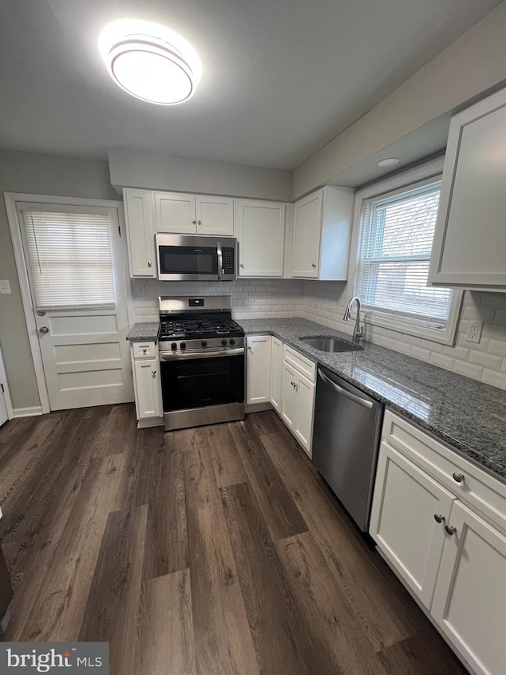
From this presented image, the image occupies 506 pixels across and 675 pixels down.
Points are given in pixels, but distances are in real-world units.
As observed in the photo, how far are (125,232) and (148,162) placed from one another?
698mm

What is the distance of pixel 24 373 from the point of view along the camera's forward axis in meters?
2.78

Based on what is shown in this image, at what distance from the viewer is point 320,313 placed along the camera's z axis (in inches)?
120

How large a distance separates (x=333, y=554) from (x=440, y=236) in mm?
1799

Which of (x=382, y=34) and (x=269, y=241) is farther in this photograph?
(x=269, y=241)

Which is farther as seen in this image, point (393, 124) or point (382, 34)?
point (393, 124)

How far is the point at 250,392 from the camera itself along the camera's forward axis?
9.23 feet

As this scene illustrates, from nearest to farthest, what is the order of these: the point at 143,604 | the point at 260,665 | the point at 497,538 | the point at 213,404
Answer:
the point at 497,538
the point at 260,665
the point at 143,604
the point at 213,404

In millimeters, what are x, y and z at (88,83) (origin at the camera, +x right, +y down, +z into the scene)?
(-917, -1415, 1491)

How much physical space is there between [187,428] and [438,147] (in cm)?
292

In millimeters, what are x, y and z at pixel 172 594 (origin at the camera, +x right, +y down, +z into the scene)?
(-389, 1250, 1291)

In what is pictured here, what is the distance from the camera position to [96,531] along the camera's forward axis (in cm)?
160

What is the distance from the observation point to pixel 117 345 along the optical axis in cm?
303

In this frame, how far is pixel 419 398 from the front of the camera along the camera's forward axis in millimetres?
1293

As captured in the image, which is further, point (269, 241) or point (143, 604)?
point (269, 241)

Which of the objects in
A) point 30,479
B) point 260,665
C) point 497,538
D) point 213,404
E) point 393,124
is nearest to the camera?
point 497,538

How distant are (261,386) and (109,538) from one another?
5.60 feet

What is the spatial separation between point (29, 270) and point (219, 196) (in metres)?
2.01

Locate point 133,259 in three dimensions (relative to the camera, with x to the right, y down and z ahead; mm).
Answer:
(-1150, -748, 2576)

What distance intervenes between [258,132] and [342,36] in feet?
3.09

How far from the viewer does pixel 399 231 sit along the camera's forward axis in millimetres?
2049

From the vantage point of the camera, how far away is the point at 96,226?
2733 mm

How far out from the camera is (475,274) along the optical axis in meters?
1.20
